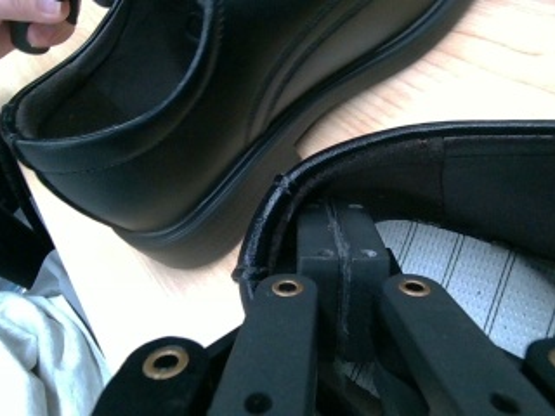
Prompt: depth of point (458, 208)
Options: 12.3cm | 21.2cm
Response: 12.3cm

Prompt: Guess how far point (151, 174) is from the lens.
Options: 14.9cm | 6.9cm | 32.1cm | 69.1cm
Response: 14.9cm

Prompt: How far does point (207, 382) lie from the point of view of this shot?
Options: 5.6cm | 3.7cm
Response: 5.6cm

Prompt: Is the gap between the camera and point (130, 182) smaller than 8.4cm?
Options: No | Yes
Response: No

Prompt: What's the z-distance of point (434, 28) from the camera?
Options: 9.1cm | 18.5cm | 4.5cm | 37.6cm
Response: 18.5cm

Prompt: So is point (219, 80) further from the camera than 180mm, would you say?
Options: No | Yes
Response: No

